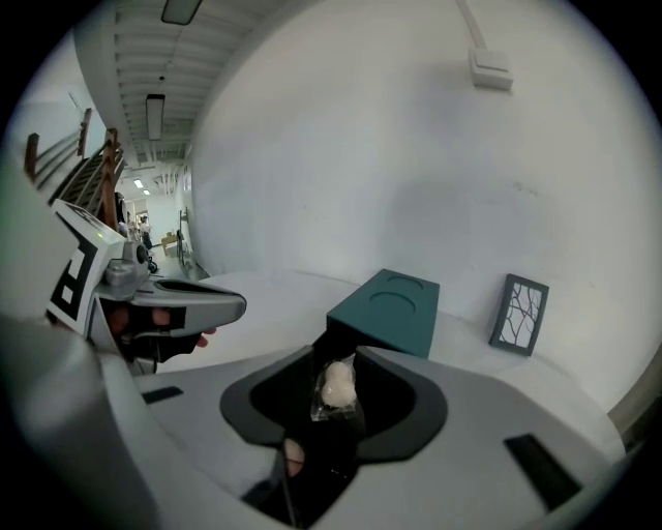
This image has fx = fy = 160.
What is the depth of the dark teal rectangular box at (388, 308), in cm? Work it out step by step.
True size ≈ 14.9 cm
Endpoints: (346, 297), (434, 322)
Size in the image = √((434 − 346)² + (322 − 297)²) = 91 px
Depth = focal length × true size / size in the image = 160 × 14.9 / 91 = 26.2 cm
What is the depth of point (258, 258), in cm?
79.4
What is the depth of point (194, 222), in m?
1.79
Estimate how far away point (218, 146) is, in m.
0.83
